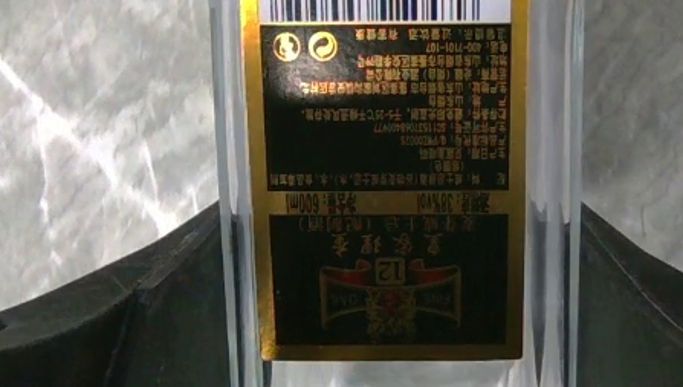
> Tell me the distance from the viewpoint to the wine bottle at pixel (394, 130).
~110 mm.
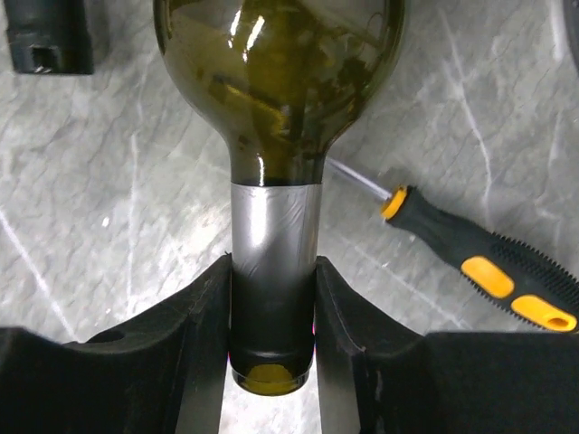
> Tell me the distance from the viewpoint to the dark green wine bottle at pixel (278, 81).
~101 mm.
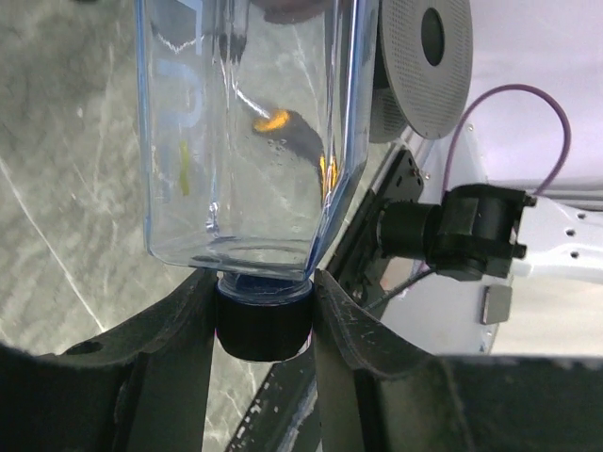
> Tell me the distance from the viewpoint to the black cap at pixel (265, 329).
~125 mm.
